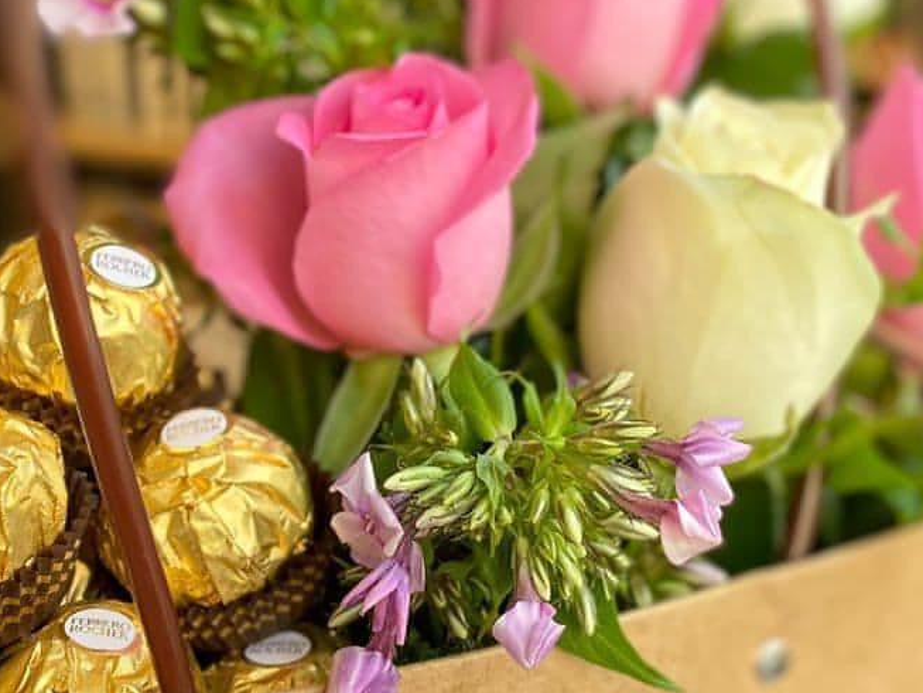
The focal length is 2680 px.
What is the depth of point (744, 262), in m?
0.392
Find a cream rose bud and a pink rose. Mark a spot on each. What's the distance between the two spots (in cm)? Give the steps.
Cream rose bud: pixel (727, 269), depth ≈ 39.3 cm
Pink rose: pixel (359, 205), depth ≈ 38.5 cm
Difference across the image ≈ 5.4 cm
Depth difference = 39.3 − 38.5 = 0.8 cm
Straight-line distance = √(difference across the image² + depth difference²) = √(5.4² + 0.8²) = 5.5 cm
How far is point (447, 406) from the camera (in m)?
0.387
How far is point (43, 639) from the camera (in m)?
0.386
